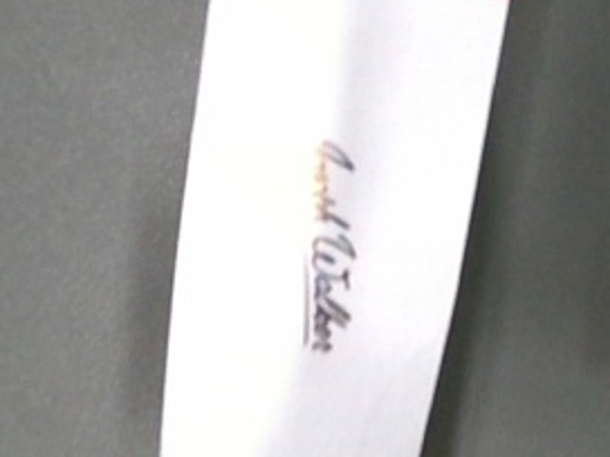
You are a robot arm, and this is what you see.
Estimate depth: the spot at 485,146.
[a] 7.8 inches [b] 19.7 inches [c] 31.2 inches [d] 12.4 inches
[a] 7.8 inches
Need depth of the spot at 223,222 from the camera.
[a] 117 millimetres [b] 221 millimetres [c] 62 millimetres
[a] 117 millimetres
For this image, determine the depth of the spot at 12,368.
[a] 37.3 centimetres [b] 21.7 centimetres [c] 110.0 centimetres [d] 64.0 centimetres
[b] 21.7 centimetres
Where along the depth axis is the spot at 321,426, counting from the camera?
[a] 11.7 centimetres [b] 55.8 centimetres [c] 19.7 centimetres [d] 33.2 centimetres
[a] 11.7 centimetres
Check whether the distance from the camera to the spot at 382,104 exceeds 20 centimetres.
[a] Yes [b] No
[b] No
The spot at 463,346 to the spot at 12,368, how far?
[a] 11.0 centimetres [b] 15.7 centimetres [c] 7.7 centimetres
[a] 11.0 centimetres
